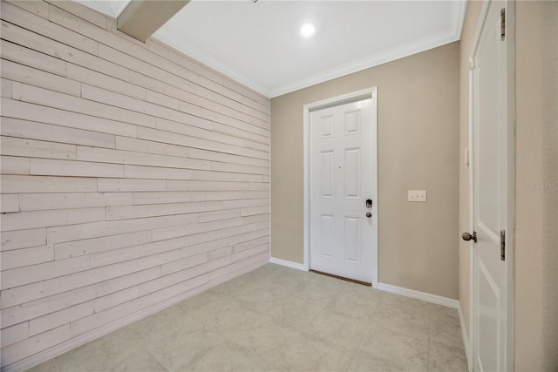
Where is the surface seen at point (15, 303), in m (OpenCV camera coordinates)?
(-1.69, 0.76, 1.45)

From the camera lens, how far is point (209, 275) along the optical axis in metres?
2.66

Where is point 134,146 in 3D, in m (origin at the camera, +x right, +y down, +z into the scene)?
(-1.28, -0.35, 2.00)

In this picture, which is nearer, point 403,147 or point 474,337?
point 474,337

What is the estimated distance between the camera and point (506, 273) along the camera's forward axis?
0.76 m

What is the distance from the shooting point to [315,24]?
2111 mm

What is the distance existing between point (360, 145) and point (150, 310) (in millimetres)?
2861

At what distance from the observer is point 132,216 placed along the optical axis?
1.99 metres

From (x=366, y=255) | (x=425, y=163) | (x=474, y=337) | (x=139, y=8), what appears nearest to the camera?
(x=474, y=337)

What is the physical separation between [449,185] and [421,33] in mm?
1514

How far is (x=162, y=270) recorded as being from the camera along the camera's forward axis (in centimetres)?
221

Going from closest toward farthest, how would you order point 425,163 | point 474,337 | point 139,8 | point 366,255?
point 474,337
point 139,8
point 425,163
point 366,255

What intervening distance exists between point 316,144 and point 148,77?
2084mm

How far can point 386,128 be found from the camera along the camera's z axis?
255 centimetres

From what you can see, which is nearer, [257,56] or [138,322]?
[138,322]

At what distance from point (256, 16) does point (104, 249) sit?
2.38m

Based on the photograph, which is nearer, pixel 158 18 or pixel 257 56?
pixel 158 18

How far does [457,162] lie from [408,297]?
1471mm

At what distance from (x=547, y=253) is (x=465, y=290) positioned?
154cm

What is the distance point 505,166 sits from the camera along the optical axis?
78cm

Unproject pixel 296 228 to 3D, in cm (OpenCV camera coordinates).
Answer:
(25, 63, 330)

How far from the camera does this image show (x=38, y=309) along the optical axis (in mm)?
1530

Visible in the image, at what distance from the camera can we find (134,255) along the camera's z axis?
2.00m
